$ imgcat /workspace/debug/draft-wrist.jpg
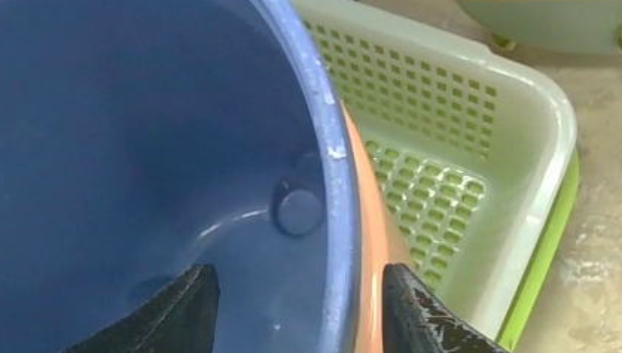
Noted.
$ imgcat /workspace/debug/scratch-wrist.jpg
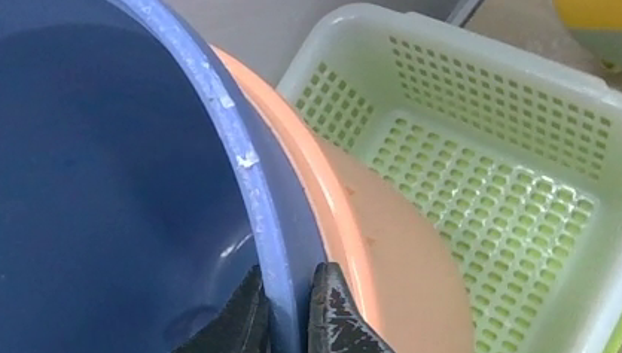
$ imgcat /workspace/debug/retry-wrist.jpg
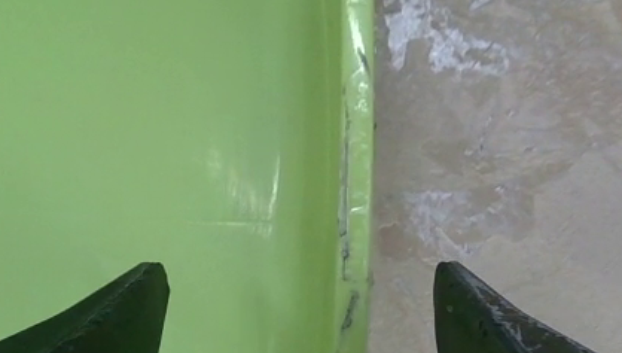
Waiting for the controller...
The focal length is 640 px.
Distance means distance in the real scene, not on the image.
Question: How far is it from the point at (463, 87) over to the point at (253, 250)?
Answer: about 9.9 cm

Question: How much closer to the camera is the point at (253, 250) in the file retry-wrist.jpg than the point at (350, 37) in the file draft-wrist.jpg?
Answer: 16.3 cm

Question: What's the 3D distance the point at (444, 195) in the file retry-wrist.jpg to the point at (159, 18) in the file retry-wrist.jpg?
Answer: about 12.8 cm

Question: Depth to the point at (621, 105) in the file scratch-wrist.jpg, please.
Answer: about 36.5 cm

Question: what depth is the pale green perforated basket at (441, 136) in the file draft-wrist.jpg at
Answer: about 42.8 cm

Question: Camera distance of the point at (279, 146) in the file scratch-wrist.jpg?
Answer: about 14.3 cm

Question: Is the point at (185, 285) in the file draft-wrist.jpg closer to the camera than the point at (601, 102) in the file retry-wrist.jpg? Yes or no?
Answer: yes

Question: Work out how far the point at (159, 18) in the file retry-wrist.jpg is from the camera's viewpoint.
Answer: about 25.0 cm

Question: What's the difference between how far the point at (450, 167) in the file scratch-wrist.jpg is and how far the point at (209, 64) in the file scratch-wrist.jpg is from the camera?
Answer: about 36.5 cm

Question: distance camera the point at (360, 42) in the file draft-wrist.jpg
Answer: about 39.5 cm

